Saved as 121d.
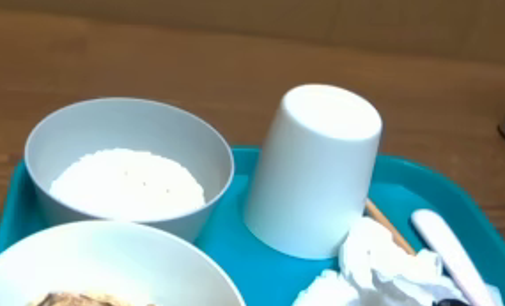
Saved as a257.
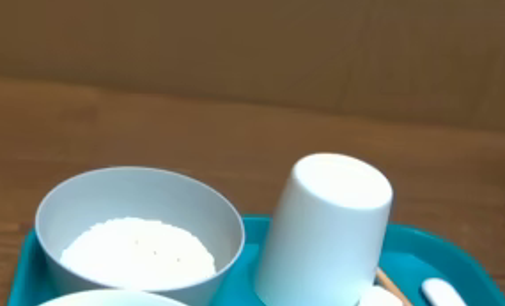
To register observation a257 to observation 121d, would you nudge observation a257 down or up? up
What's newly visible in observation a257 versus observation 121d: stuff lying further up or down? up
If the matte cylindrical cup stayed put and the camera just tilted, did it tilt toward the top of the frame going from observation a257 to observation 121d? no
